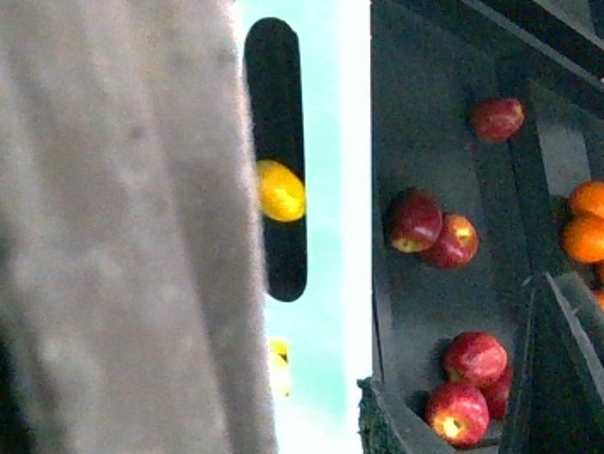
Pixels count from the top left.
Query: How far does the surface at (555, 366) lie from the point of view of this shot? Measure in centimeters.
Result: 22.3cm or so.
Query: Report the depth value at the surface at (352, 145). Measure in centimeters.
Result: It's roughly 25.1cm from the lens.
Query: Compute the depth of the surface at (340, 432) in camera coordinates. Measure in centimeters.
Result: Depth: 24.4cm.
